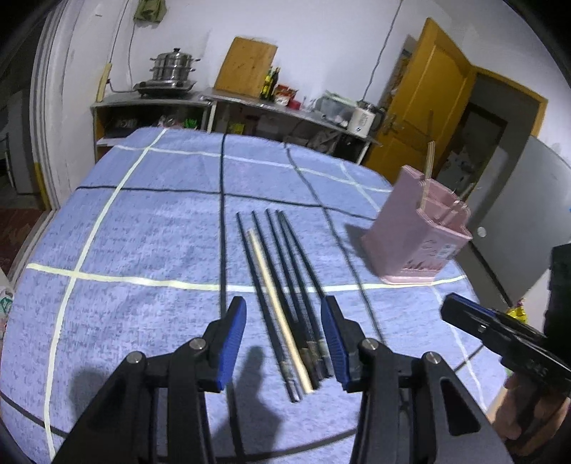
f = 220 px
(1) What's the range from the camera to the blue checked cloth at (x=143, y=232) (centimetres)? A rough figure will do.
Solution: About 21 centimetres
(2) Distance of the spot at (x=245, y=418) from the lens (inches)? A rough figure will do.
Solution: About 5 inches
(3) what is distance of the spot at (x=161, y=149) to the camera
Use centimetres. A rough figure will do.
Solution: About 36 centimetres
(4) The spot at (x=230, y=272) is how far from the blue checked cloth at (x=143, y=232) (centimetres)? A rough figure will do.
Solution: About 11 centimetres
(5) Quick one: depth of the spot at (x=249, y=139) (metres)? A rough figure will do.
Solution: About 0.51 metres
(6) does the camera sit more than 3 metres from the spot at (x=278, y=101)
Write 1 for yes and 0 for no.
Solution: 0
